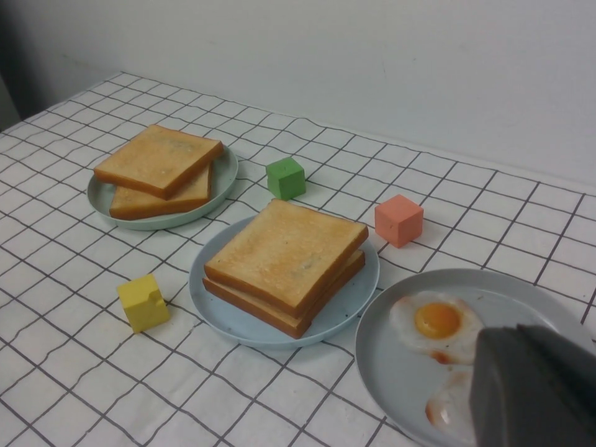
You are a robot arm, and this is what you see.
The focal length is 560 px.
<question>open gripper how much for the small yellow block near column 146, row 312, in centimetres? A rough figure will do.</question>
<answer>4 cm</answer>
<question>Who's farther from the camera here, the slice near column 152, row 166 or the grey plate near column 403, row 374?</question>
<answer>The slice</answer>
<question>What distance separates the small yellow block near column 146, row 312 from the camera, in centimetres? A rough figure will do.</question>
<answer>52 cm</answer>
